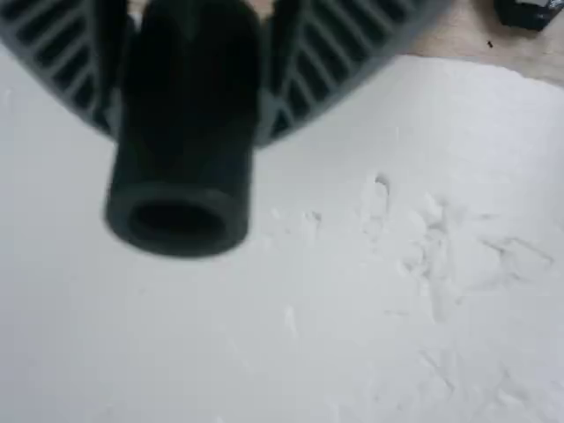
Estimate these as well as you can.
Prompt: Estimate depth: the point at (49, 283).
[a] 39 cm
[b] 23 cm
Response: b

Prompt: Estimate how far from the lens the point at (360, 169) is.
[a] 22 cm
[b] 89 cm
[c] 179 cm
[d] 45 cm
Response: a

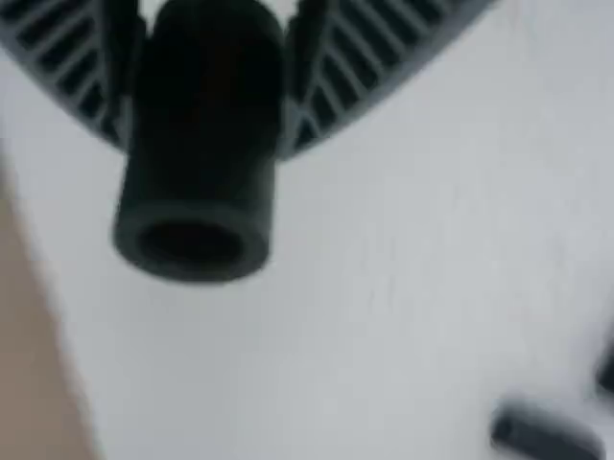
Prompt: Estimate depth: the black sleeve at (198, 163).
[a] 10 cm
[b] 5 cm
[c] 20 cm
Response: b

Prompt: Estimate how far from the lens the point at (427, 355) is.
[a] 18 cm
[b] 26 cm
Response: b

